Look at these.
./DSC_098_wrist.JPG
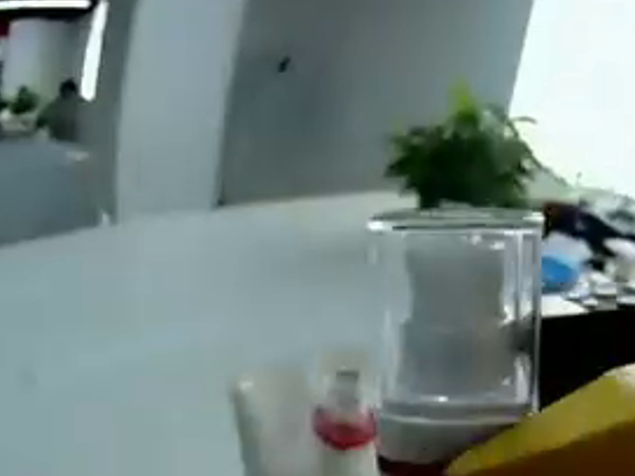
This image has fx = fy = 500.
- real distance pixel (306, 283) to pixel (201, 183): 2.393 m
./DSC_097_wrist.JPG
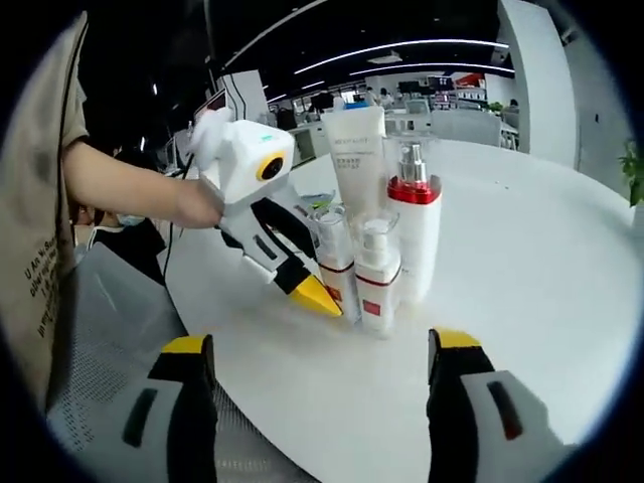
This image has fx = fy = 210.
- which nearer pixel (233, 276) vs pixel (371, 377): pixel (371, 377)
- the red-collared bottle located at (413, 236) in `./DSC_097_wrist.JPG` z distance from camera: 0.152 m
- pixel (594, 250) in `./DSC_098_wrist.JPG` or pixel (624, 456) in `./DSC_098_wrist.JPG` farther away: pixel (594, 250) in `./DSC_098_wrist.JPG`
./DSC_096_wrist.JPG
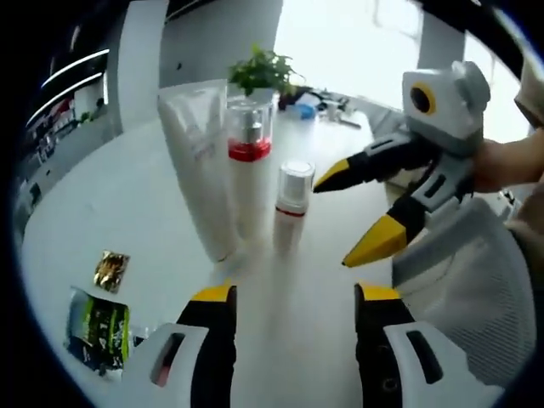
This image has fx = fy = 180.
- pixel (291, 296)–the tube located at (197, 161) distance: 0.160 m
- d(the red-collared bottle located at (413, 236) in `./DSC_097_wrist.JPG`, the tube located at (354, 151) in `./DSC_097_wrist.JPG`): 0.083 m
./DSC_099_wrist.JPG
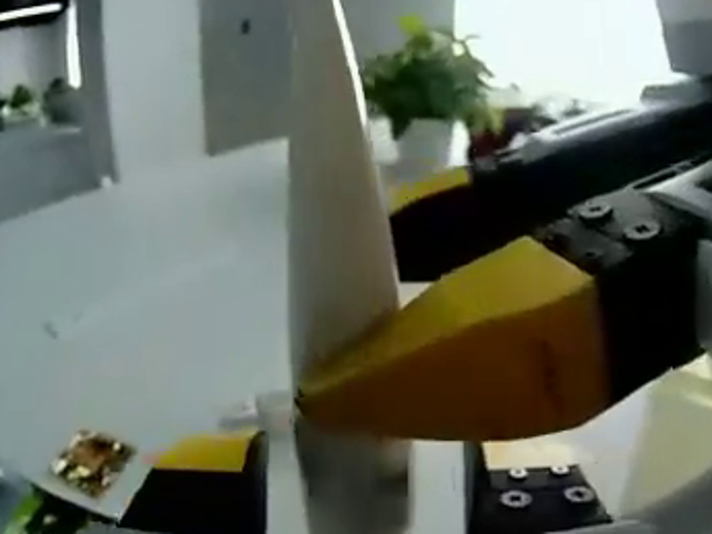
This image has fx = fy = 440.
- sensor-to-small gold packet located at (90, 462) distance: 0.295 m
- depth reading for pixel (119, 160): 2.405 m
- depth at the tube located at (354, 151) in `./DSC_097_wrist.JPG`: 0.162 m
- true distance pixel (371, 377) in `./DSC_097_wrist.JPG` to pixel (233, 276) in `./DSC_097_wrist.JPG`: 0.249 m
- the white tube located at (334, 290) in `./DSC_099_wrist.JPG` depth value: 0.070 m
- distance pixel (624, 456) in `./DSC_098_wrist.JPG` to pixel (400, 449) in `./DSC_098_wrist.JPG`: 0.035 m
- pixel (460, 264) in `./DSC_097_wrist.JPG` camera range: 0.225 m
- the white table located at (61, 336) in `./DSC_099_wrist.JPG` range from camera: 0.445 m
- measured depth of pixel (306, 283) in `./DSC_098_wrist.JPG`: 0.863 m
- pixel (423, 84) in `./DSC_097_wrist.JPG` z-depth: 3.337 m
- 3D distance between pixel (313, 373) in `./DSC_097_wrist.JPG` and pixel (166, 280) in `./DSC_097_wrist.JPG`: 0.360 m
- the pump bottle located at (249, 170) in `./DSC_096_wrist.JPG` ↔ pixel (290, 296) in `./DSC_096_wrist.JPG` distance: 0.136 m
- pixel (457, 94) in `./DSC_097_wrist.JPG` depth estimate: 3.015 m
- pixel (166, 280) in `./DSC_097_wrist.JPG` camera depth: 0.345 m
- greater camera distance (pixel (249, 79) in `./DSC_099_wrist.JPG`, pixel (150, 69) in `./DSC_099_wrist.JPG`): pixel (249, 79) in `./DSC_099_wrist.JPG`
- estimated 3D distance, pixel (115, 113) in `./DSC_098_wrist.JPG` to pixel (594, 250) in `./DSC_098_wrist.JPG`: 2.446 m
